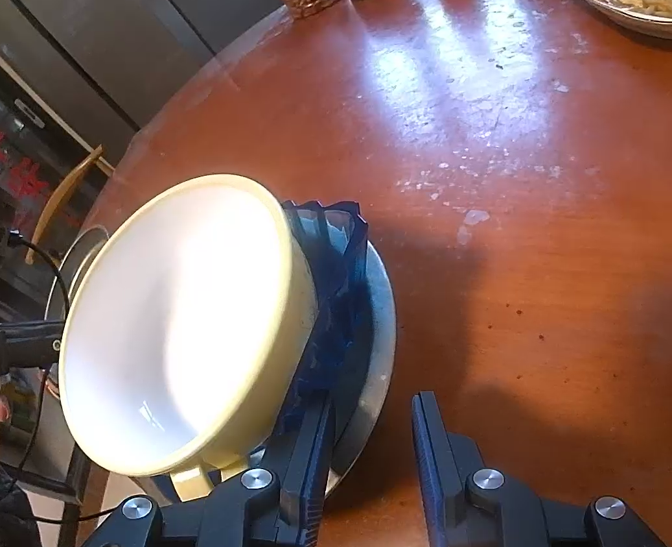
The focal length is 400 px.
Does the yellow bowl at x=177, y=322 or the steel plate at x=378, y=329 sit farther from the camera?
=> The yellow bowl
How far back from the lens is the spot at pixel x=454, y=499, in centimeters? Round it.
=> Approximately 7 centimeters
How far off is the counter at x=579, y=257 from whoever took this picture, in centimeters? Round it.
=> Approximately 15 centimeters
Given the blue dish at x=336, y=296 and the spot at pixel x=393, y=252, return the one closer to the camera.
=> The blue dish at x=336, y=296
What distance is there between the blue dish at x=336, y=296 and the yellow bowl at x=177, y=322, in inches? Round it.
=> Approximately 3 inches
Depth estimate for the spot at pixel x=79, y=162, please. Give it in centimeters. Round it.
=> Approximately 156 centimeters
